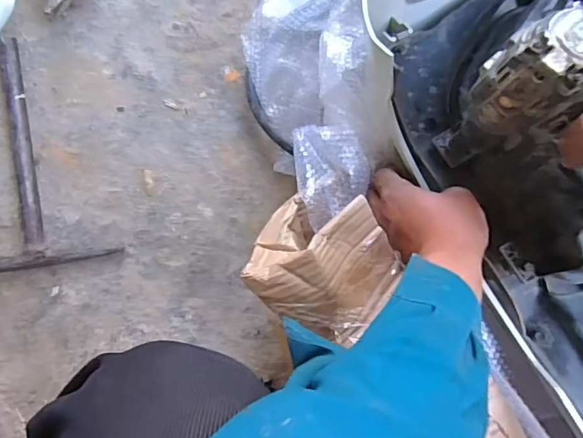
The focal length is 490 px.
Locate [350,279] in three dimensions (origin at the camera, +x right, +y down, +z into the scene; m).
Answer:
(0.048, 0.051, 0.455)

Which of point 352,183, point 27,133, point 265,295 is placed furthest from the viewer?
point 27,133

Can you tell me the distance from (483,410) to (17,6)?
690 mm

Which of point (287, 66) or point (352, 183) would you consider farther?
point (287, 66)

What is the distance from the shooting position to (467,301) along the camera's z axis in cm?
39.1

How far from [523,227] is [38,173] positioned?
0.574 meters

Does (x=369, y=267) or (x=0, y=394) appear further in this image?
(x=0, y=394)

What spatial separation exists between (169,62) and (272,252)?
1.053 ft

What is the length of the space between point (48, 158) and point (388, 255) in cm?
44.0

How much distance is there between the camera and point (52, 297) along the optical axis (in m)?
0.593

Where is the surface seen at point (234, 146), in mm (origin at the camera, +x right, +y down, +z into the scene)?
(-78, -96, 623)

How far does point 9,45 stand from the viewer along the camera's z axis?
0.575 m

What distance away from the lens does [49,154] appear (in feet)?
1.960

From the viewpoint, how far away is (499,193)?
0.560m

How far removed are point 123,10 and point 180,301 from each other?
0.398 metres

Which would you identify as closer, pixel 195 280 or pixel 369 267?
pixel 369 267

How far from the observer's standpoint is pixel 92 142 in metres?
0.604

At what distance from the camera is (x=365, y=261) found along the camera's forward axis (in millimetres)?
471

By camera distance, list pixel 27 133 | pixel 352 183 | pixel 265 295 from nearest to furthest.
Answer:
1. pixel 265 295
2. pixel 352 183
3. pixel 27 133

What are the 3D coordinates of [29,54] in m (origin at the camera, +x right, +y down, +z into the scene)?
(-0.358, -0.223, 0.594)

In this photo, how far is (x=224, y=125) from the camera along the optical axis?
2.038ft

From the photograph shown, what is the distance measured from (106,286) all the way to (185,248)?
11.2 centimetres

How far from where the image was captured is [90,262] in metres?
0.588
